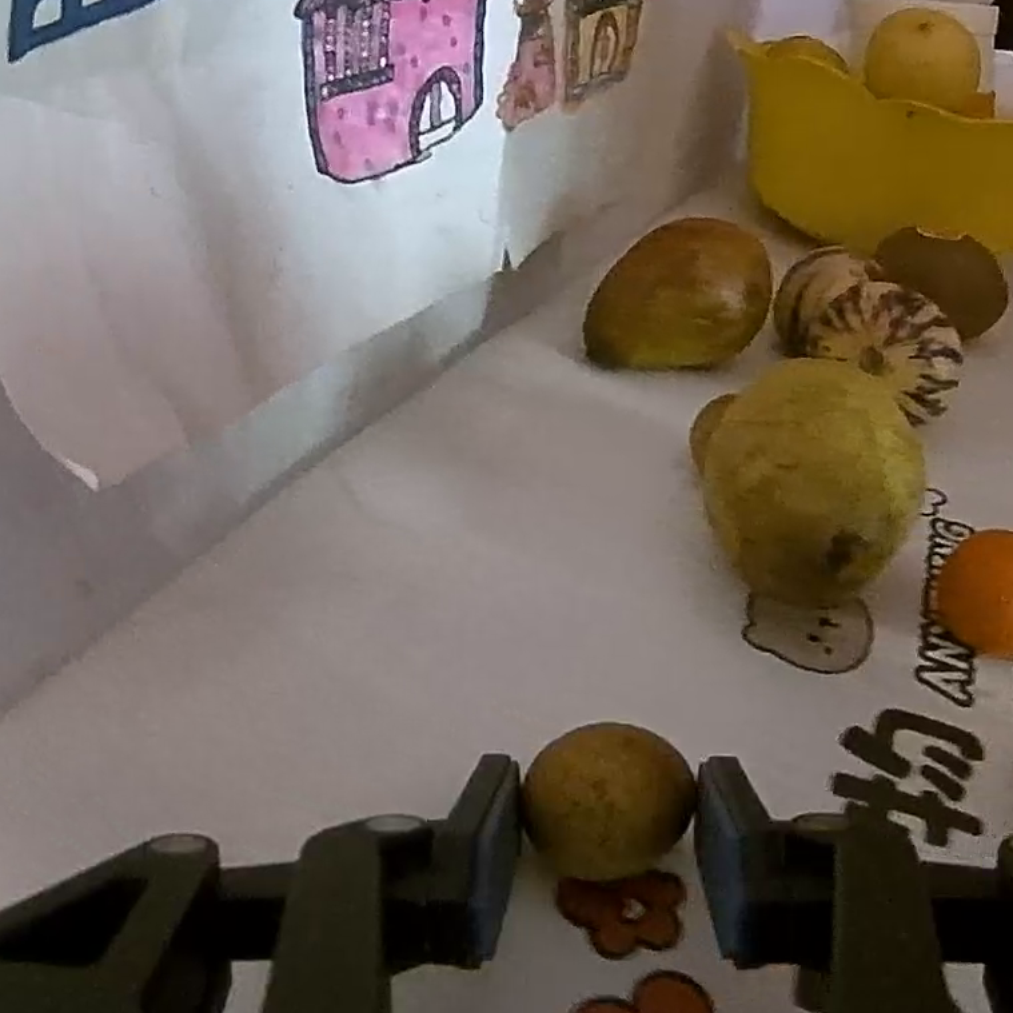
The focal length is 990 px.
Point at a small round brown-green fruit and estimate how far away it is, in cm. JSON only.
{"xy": [606, 793], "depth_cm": 14.3}
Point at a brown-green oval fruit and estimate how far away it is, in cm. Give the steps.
Position in the image: (678, 295)
Opposite edges: (593, 294), (773, 294)
Size in the image = 773 - 593 = 180 px
Actual size ≈ 6.3 cm
Depth = focal length · actual size / size in the image = 990 · 6.3 / 180 = 34.6 cm
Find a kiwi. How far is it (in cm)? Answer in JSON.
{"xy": [952, 275], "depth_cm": 39.6}
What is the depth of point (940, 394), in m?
0.31
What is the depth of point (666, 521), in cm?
25.9
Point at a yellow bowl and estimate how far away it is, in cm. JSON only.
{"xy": [893, 186], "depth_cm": 44.1}
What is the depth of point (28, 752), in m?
0.15
